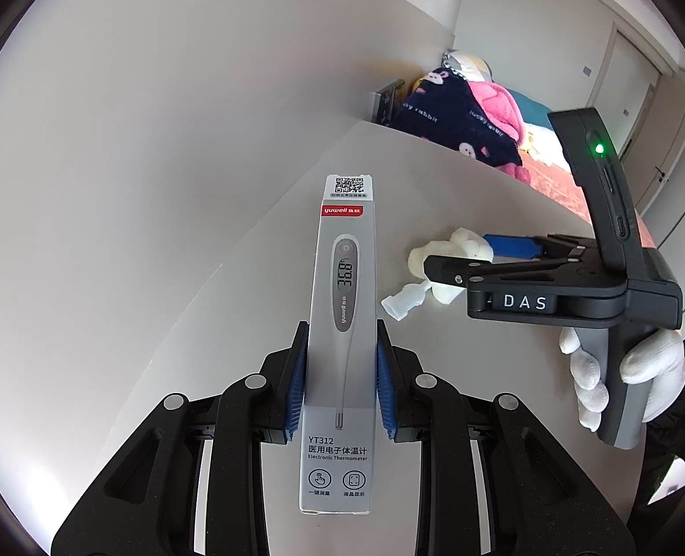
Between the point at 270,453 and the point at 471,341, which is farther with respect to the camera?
the point at 471,341

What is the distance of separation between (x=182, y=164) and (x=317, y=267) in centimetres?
9.2

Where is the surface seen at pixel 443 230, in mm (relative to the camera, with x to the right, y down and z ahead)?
(93, -43, 234)

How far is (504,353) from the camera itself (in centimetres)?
16.9

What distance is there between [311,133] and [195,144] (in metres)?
0.145

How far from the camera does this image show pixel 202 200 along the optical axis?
14.5 cm

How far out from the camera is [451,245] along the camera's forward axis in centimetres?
19.5

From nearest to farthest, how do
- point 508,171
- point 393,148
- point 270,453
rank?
1. point 270,453
2. point 393,148
3. point 508,171

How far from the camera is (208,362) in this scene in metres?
0.146

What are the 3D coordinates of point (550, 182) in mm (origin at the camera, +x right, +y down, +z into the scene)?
(971, -435, 932)

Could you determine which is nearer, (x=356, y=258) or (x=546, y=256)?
(x=356, y=258)

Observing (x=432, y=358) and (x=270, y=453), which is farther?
(x=432, y=358)

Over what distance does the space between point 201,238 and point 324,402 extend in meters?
0.129

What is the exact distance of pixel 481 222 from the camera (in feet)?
0.818

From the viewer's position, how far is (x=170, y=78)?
0.078m

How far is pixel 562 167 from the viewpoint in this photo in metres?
1.075

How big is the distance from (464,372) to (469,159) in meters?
0.300

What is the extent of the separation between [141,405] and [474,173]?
414mm

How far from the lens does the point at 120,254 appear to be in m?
0.098

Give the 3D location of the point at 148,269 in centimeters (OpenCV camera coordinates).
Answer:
(-10.6, -0.4, 12.1)

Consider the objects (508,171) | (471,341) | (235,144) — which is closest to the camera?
(235,144)

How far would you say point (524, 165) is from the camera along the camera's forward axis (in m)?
0.970

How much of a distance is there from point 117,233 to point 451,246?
212 mm
